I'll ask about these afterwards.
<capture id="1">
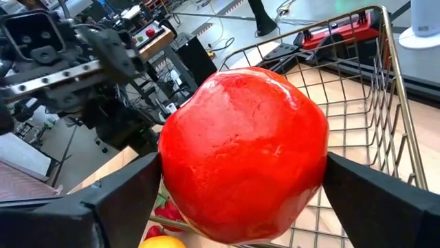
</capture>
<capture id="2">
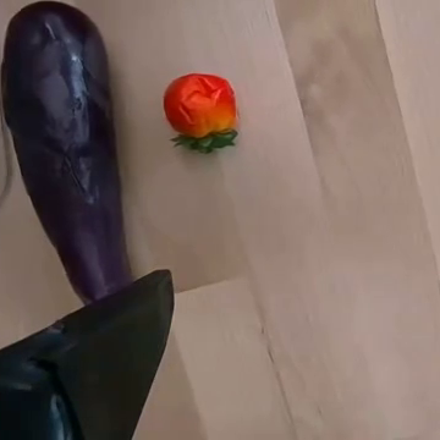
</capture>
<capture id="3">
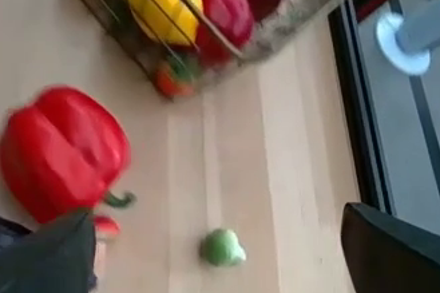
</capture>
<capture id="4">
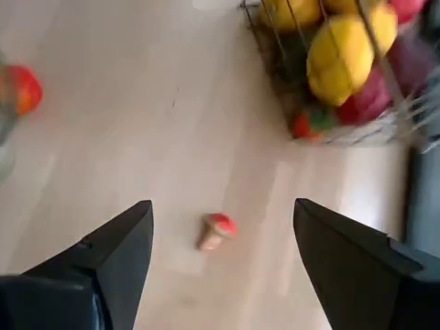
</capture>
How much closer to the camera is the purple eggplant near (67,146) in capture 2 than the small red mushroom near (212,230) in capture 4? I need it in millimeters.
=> 84 millimeters.
